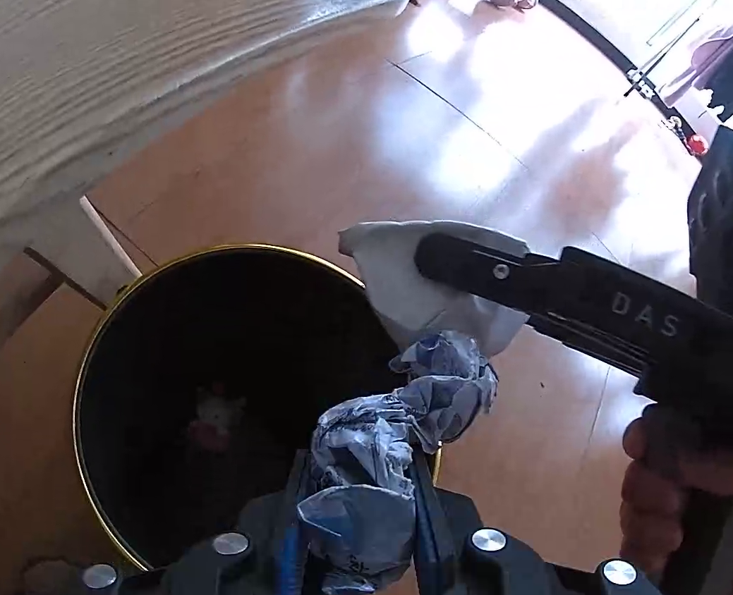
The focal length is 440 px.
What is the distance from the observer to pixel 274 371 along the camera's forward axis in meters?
0.442

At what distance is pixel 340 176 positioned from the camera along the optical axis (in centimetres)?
80.2

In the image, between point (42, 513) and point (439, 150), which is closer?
point (42, 513)

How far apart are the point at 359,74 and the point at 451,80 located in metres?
0.343

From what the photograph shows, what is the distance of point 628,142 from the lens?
5.761 ft

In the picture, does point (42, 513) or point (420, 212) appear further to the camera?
point (420, 212)

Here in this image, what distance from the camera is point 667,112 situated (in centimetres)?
247.6

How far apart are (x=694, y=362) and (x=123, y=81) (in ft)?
0.594

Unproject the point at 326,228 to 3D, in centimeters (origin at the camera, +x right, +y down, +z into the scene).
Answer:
(-6.8, -11.8, 73.2)

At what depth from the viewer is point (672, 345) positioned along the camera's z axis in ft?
0.342

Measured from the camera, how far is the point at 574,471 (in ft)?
2.507

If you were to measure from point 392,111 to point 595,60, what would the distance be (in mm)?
2229

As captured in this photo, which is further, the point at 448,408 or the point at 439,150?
the point at 439,150

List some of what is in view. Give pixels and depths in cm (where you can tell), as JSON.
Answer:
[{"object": "light wooden table", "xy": [1, 73]}, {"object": "crumpled blue-and-white plastic wrapper", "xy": [389, 447], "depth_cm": 10.1}]

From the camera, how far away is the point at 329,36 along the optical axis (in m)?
0.154

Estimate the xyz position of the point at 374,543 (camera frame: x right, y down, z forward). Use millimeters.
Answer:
(2, 53, 83)

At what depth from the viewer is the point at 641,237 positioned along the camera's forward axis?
1333 mm

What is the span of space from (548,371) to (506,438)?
188 mm
